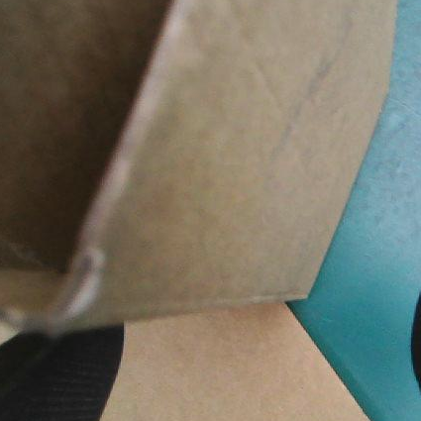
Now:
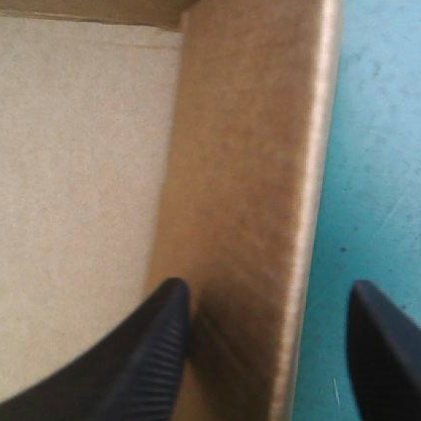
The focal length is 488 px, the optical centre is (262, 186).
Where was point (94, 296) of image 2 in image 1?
out of view
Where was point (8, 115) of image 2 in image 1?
out of view
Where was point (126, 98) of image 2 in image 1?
out of view
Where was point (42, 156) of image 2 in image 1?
out of view
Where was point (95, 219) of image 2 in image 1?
out of view
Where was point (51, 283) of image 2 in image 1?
out of view
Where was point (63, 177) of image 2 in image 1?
out of view
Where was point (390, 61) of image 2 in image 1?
out of view
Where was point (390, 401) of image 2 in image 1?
on the gripper
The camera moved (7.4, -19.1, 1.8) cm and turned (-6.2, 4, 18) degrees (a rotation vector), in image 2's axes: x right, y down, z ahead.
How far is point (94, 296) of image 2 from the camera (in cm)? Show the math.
Same point in image 1: out of view, so can't triangulate
Estimated depth ≈ 20.9 cm
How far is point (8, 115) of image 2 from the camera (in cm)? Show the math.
Same point in image 1: out of view, so can't triangulate
Estimated depth ≈ 21.3 cm
